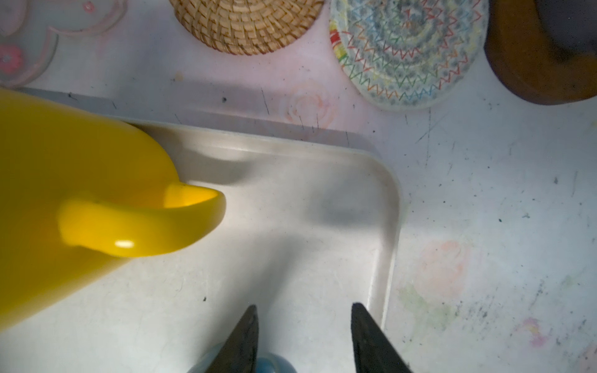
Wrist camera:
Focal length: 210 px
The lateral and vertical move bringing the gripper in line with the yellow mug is 2.5 inches to the left and 2.2 inches up.
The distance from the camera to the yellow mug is 2.5 inches.
